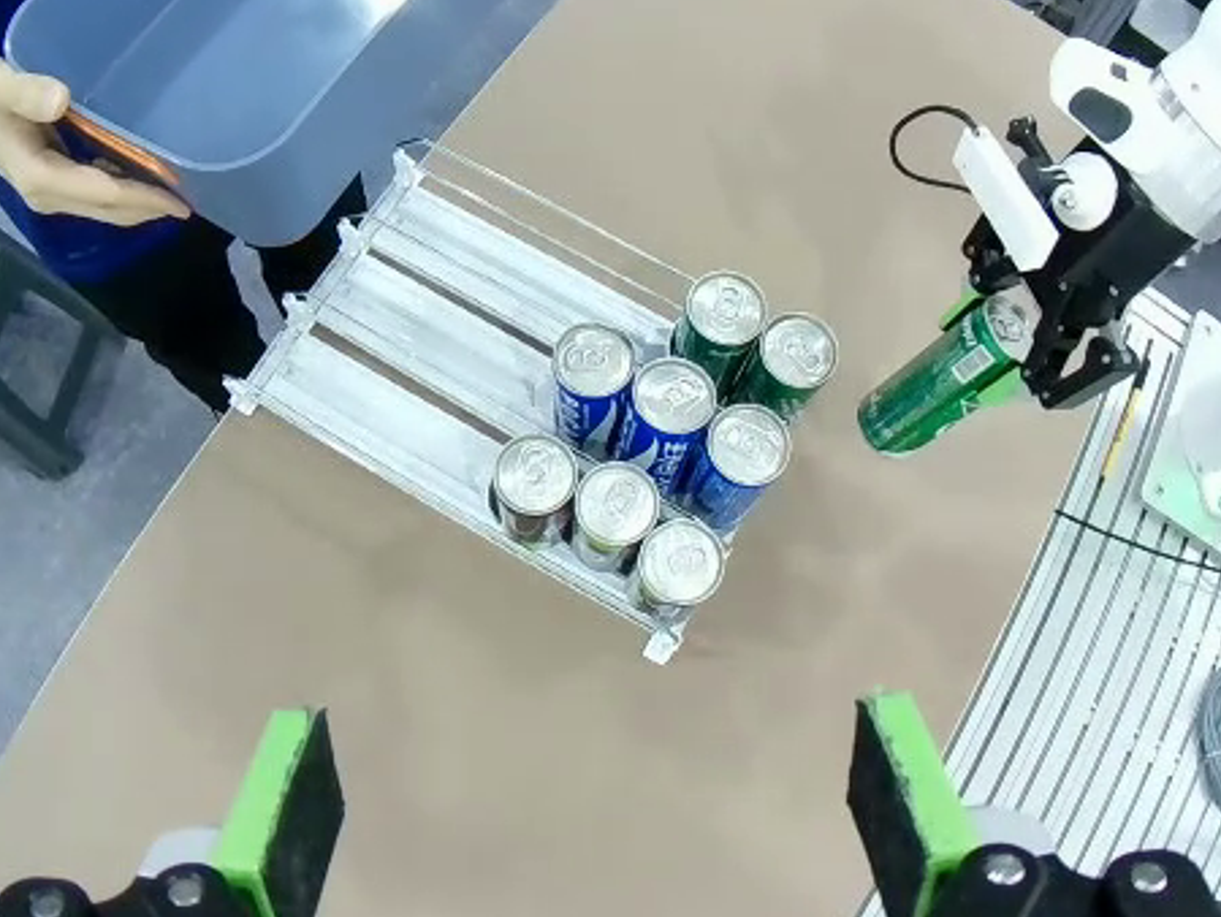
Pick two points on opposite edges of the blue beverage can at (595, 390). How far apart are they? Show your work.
Physical size ≈ 4.4 cm
Endpoints: (557, 390), (628, 390)
Apparent size = 628 - 557 = 71 px
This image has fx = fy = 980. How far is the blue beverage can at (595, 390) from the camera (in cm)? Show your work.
Depth = focal length × physical size / apparent size = 980 × 4.4 / 71 = 60.7 cm
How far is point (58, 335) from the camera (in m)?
1.607
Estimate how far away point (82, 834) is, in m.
0.611
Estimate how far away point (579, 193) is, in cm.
76.8
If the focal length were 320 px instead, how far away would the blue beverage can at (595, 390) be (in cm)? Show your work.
Depth = focal length × physical size / apparent size = 320 × 4.4 / 71 = 19.8 cm
